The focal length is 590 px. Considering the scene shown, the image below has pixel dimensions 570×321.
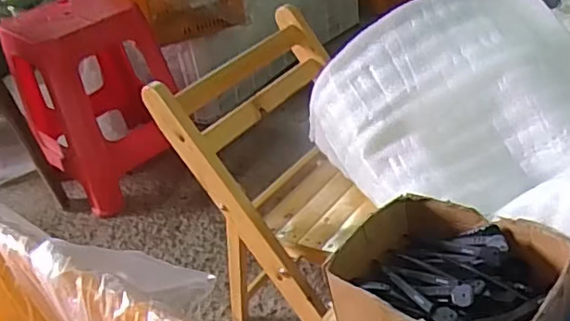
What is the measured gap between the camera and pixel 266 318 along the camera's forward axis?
4.017 feet

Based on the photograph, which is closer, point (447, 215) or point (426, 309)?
point (426, 309)

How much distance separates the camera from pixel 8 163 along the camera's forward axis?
6.205ft

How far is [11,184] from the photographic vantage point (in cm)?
179.0

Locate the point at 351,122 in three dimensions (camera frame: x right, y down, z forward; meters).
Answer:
(0.066, -0.038, 0.591)

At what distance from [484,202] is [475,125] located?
7.5 centimetres

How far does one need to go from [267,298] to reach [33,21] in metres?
0.870

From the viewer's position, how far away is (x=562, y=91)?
0.500 m

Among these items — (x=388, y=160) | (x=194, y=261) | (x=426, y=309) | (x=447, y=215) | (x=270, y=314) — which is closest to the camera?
(x=426, y=309)

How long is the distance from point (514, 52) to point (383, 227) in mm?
199

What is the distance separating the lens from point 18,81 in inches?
62.50

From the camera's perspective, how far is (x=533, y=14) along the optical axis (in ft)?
1.826

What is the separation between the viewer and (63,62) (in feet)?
4.701

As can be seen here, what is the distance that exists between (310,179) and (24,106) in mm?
919

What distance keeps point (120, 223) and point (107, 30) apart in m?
0.490

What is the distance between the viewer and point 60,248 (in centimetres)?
58.2

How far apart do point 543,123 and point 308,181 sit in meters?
0.613

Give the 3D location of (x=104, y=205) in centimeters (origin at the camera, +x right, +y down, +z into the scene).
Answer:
(-46.9, 11.9, 159.2)

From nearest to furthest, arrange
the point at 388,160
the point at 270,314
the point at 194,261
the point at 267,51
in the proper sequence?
the point at 388,160 → the point at 267,51 → the point at 270,314 → the point at 194,261

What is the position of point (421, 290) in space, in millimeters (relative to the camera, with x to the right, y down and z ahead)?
(106, 102, 453)

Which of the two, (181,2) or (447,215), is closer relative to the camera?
(447,215)

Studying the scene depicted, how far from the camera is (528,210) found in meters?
0.461

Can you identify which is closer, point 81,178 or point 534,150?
point 534,150
